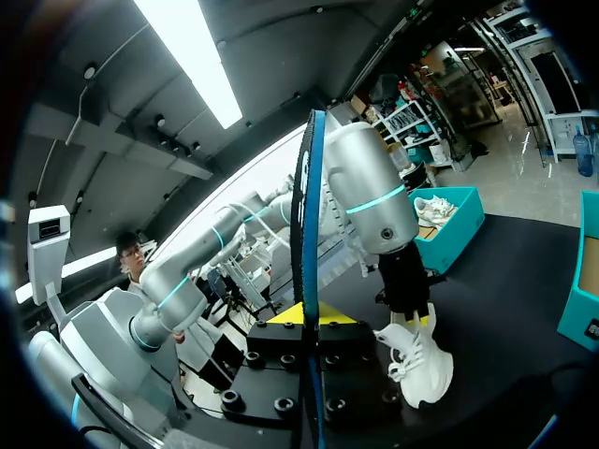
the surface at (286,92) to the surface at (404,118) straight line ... 9 feet
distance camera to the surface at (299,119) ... 15 feet
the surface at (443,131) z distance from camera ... 8 feet
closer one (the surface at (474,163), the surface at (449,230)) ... the surface at (449,230)
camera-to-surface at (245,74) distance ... 8 feet
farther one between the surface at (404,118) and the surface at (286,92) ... the surface at (286,92)
